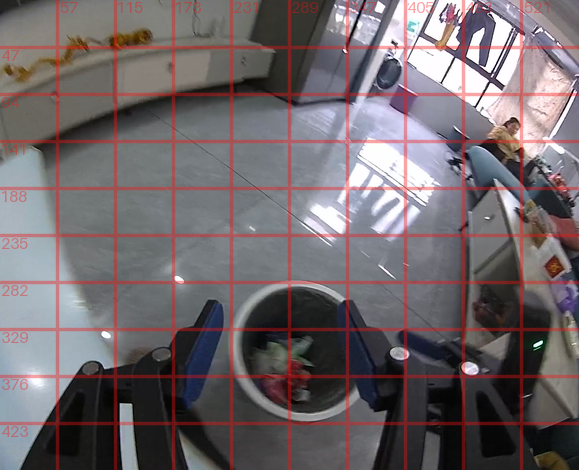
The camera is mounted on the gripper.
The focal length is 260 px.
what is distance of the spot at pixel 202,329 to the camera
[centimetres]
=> about 9.2cm
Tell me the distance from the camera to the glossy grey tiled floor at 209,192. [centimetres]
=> about 92.5cm
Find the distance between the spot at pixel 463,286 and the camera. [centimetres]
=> about 105.3cm
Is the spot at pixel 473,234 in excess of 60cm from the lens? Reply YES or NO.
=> YES
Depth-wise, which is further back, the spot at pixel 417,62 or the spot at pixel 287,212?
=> the spot at pixel 417,62
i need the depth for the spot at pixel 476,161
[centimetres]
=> about 165.8cm
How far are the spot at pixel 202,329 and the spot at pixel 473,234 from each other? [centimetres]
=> about 139.8cm
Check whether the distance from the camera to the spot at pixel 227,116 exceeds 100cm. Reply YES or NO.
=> YES
